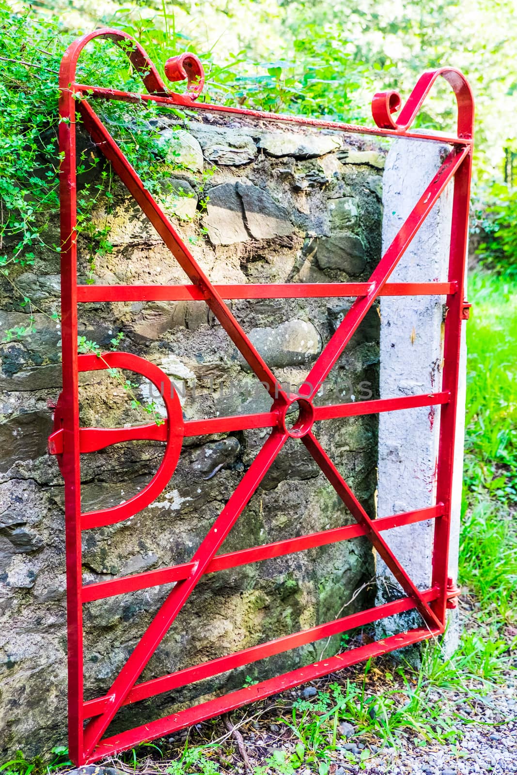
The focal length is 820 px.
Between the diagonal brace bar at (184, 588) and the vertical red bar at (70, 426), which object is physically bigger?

The vertical red bar is the larger one.

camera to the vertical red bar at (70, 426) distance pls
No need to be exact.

It's about 1.4 m away.

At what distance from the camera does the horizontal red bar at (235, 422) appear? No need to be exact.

I'd say 1.5 m.

